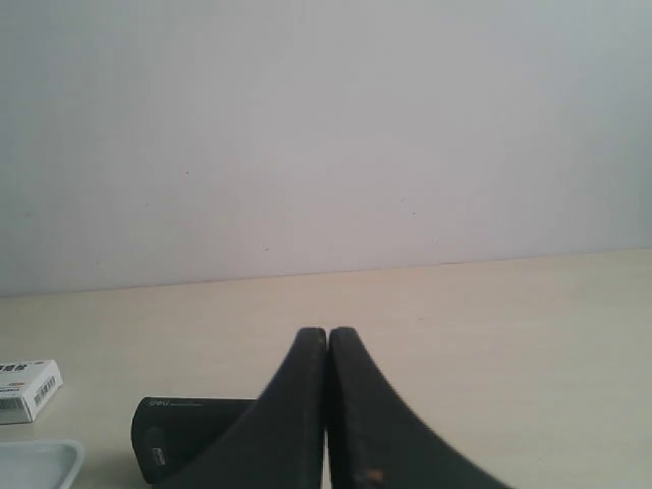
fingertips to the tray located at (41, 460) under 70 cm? yes
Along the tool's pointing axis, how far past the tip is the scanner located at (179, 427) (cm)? 17.2
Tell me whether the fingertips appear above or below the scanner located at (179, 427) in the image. above
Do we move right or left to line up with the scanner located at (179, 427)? left
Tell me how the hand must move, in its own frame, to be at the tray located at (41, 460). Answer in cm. left: 22.7, down: 25.2, forward: 21.9
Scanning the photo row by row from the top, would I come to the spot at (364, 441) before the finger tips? no
